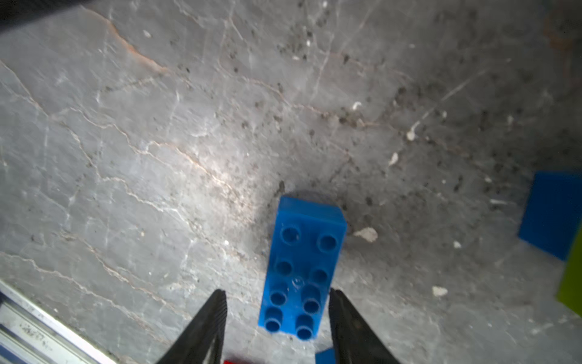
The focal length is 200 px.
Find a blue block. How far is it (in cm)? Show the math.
Location: (310, 224)
Endpoints: (268, 263), (332, 276)
Size in pixels = sqrt((332 - 268)^2 + (276 - 263)^2) = 65 px
Physical size ≈ 3.0 cm
Distance from the camera = focal length * physical size / size in pixels = 200 * 3.0 / 65 = 9.2 cm
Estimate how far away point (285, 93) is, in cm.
9.4
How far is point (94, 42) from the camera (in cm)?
9.7
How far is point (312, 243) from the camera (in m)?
0.091
